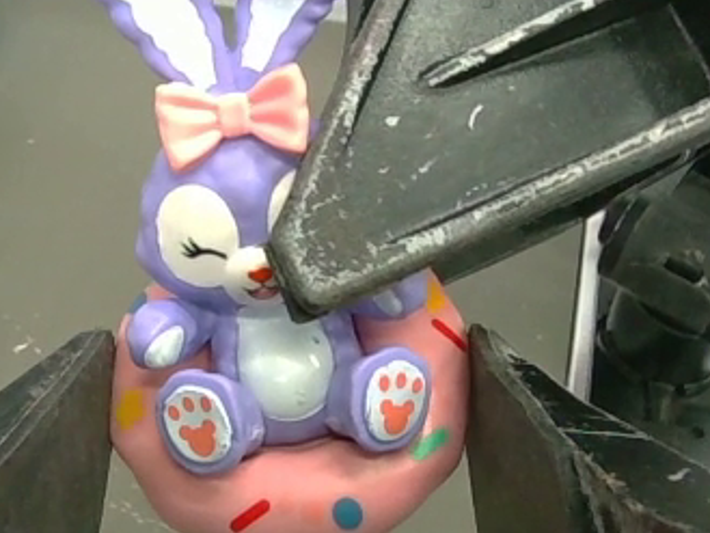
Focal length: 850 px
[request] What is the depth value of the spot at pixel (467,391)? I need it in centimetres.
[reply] 13.7 centimetres or so.
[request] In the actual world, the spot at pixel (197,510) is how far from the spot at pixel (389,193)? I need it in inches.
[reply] Roughly 2.2 inches in a straight line.
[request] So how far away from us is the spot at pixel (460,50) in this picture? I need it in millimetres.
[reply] It's about 124 millimetres away.
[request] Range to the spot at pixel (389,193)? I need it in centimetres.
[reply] Somewhere near 11.6 centimetres.
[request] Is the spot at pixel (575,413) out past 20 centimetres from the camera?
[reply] nope
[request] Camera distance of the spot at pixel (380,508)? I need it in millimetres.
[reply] About 127 millimetres from the camera.
